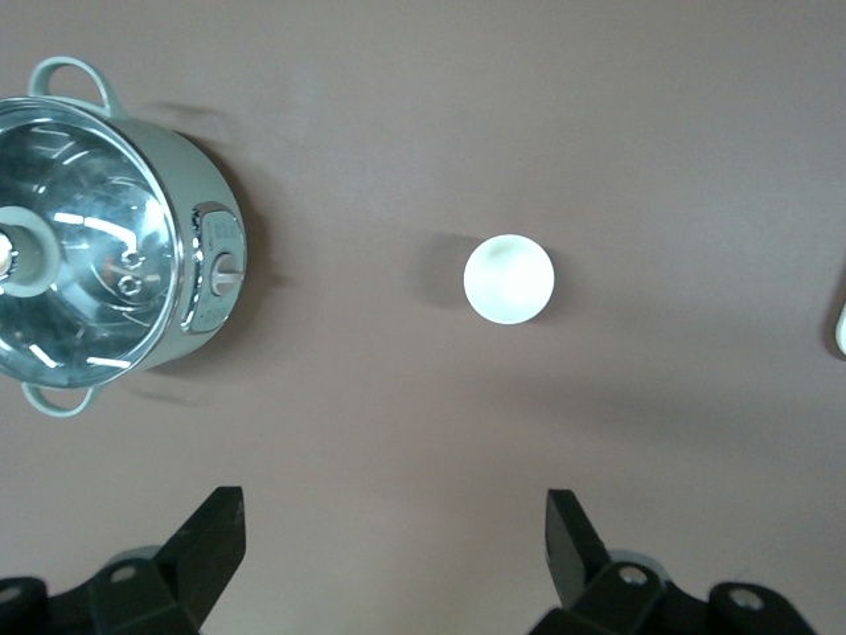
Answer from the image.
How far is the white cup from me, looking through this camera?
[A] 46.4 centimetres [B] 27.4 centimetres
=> A
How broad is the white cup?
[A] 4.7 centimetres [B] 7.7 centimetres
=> B
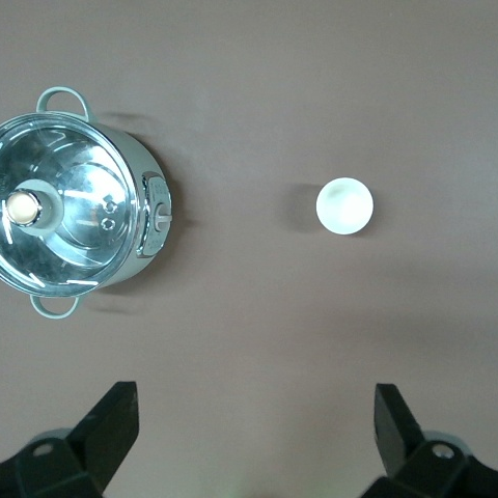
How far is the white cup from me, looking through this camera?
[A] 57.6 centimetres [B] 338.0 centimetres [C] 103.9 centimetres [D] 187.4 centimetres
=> A
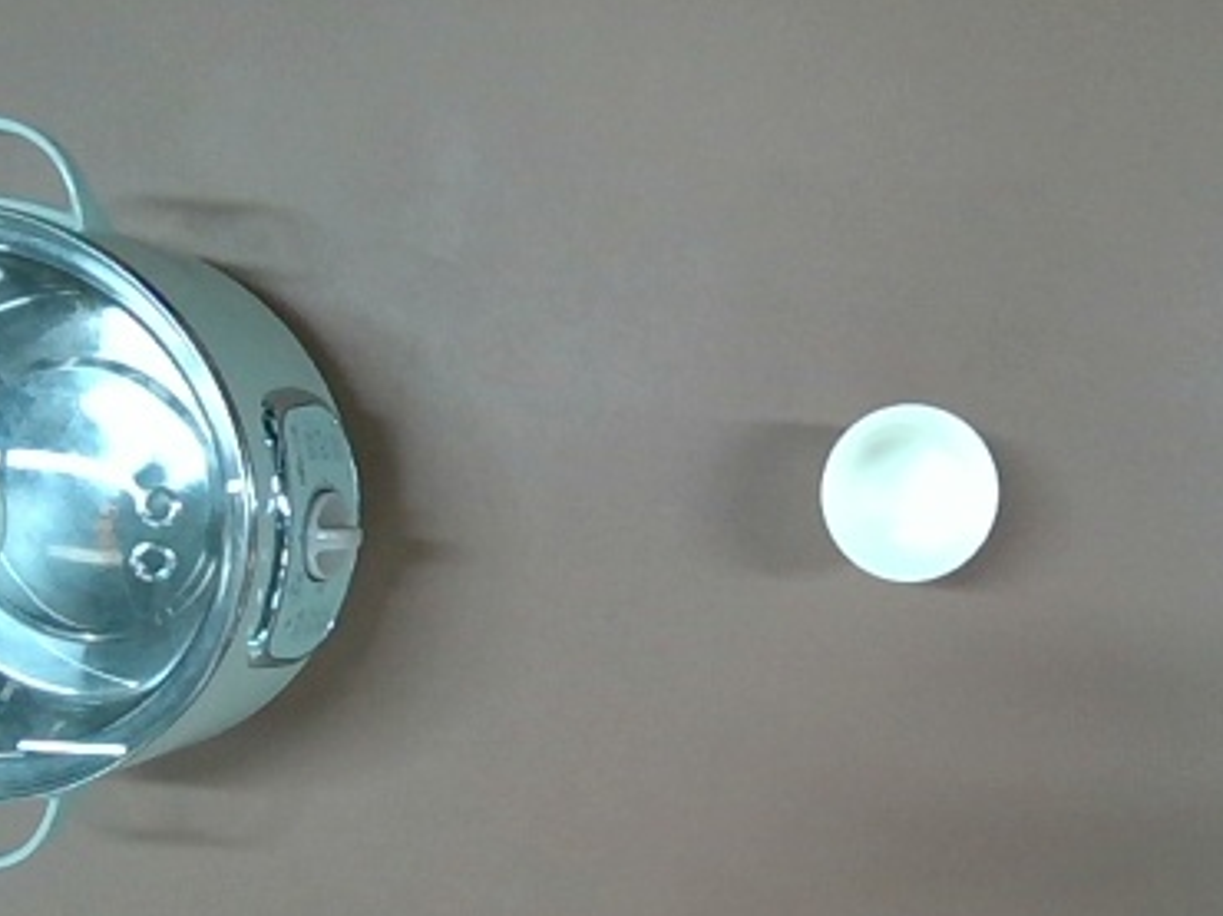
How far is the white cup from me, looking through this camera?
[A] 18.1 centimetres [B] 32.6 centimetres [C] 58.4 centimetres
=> C
